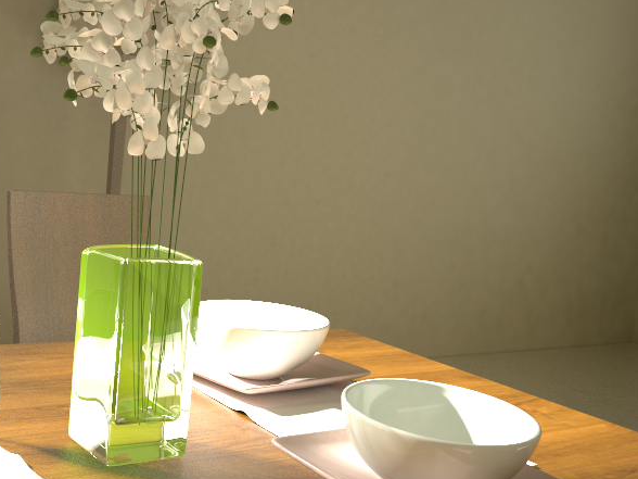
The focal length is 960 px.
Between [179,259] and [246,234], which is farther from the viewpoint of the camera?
[246,234]

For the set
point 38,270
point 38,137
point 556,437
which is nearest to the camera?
point 556,437

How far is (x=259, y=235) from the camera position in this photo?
4.66m

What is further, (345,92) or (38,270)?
(345,92)

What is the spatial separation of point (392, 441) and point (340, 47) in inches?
154

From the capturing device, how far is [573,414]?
1.62 metres

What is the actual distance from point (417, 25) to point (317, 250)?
4.17 ft

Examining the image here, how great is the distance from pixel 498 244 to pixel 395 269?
0.82m

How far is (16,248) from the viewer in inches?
79.7

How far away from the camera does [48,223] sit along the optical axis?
2078 mm

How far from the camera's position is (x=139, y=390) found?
44.0 inches

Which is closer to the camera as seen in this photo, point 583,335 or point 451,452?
point 451,452

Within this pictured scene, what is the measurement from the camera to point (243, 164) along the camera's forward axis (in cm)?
453

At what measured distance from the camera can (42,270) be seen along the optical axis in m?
2.06

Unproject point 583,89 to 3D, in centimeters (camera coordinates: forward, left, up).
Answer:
(603, -158, 89)

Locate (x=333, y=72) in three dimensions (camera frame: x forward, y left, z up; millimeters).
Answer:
(4786, -67, 815)

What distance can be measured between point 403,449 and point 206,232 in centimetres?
348

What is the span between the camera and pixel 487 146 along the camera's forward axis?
5.57 m

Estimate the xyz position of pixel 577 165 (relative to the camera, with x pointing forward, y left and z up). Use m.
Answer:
(6.12, -1.58, 0.45)

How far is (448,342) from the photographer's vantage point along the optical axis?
5.64m

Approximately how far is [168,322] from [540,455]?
585 mm

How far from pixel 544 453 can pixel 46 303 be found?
113 cm

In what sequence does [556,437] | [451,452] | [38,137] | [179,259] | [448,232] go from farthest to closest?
[448,232] > [38,137] > [556,437] > [179,259] > [451,452]
